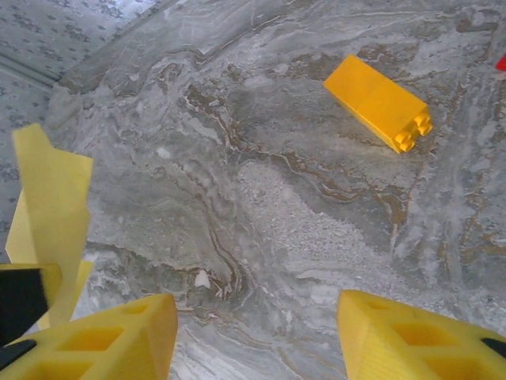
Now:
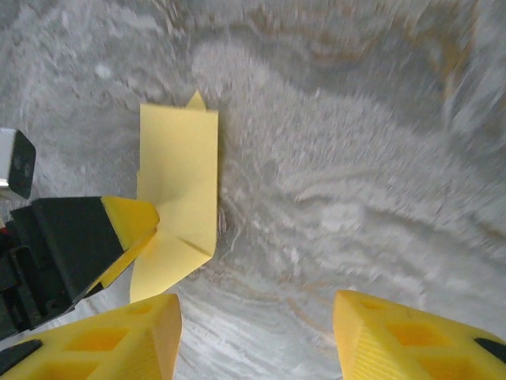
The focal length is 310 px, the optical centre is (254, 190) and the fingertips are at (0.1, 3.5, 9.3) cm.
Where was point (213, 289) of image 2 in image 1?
[219, 335]
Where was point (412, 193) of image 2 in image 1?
[369, 286]
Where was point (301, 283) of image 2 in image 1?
[290, 337]
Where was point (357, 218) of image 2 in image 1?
[335, 296]
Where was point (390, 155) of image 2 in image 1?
[360, 261]
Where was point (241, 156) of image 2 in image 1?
[263, 240]
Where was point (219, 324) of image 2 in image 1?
[218, 364]
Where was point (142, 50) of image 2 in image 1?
[201, 149]
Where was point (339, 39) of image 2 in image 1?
[339, 186]
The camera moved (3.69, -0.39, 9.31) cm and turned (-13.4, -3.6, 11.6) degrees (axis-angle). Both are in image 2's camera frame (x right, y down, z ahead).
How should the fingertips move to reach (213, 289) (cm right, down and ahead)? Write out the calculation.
Same point in image 1: (219, 335)
Lens distortion: small
Without the rotation = (219, 335) rotated by (13.4, 3.6, -11.6) degrees = (261, 256)
Parallax in x = 261 - 213 = 48 px
Pixels from centre = 261 - 254 = 7 px
Depth = (focal length × move right - pixels from centre × move ahead) / parallax = (310 × 3.69 - 7 × 9.31) / 48 = (1143.9 - 65.17) / 48 = 1078.73 / 48 = 22.5 cm
Right of the camera = (x - centre x) × depth / focal length = (213 - 254) × 22.5 / 310 = -3.0 cm
Down from the camera = (y - centre y) × depth / focal length = (289 - 190) × 22.5 / 310 = 7.2 cm
Offset = (right, down, depth) - fingertips = (-3.0, 7.2, 22.5) - (0.1, 3.5, 9.3) = (-3.1, 3.7, 13.2) cm
Between the fingers? no
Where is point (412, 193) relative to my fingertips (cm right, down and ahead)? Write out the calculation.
Same point in image 1: (369, 286)
Lens distortion: small
Without the rotation = (369, 286) rotated by (13.4, 3.6, -11.6) degrees = (397, 186)
Parallax in x = 397 - 412 = -15 px
Pixels from centre = 397 - 254 = 143 px
Depth = (focal length × move right - pixels from centre × move ahead) / parallax = (310 × 3.69 - 143 × 9.31) / (-15) = (1143.9 - 1331.33) / (-15) = -187.43 / (-15) = 12.5 cm
Right of the camera = (x - centre x) × depth / focal length = (412 - 254) × 12.5 / 310 = 6.4 cm
Down from the camera = (y - centre y) × depth / focal length = (193 - 190) × 12.5 / 310 = 0.1 cm
Offset = (right, down, depth) - fingertips = (6.4, 0.1, 12.5) - (0.1, 3.5, 9.3) = (6.3, -3.4, 3.2) cm
Between the fingers? no
